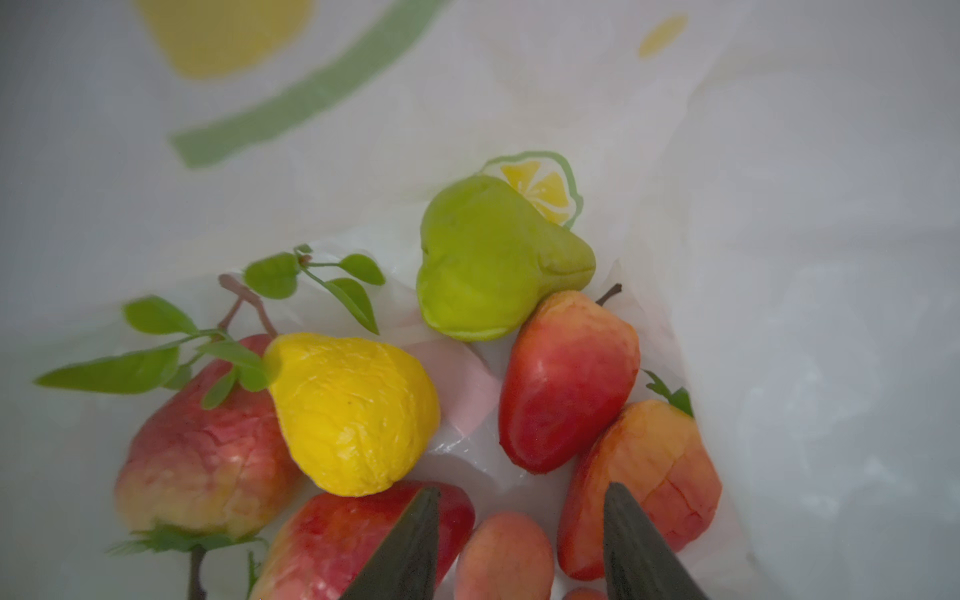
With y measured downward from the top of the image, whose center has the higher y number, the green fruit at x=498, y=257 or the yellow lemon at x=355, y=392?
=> the yellow lemon
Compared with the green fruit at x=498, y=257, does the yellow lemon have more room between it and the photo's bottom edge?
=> no
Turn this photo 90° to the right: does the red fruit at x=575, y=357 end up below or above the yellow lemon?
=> below
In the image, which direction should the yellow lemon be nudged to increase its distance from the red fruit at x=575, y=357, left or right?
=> left
